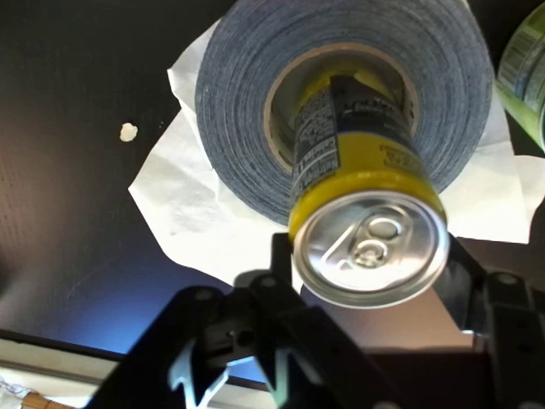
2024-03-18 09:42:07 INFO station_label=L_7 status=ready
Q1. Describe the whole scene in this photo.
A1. A black gripper is at the bottom of the view, with a yellow and dark can between its fingers, top facing the camera. Behind the can is a large grey roll of tape resting on a white sheet on a dark surface. Part of a green can shows at the right edge, and a small pale scrap lies on the left.

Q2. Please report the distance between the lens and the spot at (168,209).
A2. 317 mm.

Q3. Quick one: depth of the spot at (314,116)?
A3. 176 mm.

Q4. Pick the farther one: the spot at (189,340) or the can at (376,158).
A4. The can at (376,158).

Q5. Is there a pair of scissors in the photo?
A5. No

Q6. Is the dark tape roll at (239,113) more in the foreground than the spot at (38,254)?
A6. Yes.

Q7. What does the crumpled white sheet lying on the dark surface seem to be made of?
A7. Paper

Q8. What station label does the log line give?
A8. L_7

